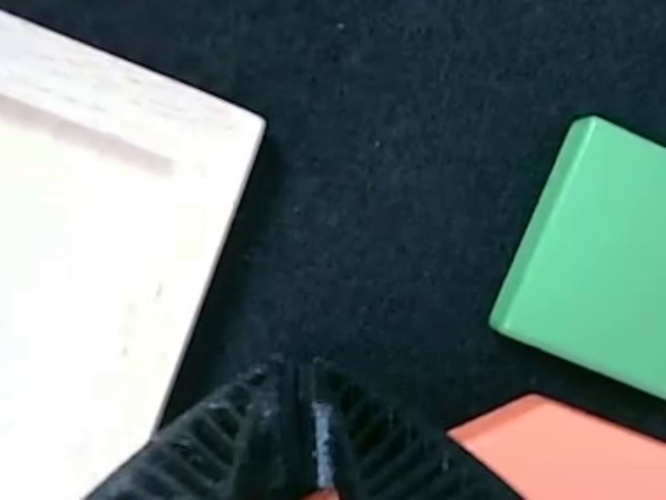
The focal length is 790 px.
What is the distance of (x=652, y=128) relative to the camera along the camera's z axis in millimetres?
129

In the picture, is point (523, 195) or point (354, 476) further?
point (523, 195)

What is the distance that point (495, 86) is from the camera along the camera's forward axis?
0.13 m

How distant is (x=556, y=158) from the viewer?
0.13m

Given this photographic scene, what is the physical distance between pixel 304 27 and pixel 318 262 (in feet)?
0.12

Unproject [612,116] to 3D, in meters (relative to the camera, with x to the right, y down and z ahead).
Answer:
(0.045, -0.022, 0.128)

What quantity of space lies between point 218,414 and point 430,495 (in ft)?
0.11

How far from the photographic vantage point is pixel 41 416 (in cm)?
12.4

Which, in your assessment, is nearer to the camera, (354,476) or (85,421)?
(354,476)

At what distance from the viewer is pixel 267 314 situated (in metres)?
0.13

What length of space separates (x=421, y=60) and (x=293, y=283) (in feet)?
0.13

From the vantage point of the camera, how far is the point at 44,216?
0.12 metres

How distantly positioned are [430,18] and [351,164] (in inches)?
1.01

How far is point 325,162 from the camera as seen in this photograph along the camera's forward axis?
0.12 meters

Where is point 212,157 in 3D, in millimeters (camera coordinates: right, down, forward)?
(-18, -14, 123)

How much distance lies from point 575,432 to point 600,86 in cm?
5.5

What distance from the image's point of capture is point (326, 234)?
0.13 metres

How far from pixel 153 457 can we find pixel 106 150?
1.84 inches

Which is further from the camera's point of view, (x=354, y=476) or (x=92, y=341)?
(x=92, y=341)

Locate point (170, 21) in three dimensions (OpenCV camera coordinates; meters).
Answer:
(-0.024, -0.034, 0.122)

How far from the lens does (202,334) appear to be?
12.6 centimetres
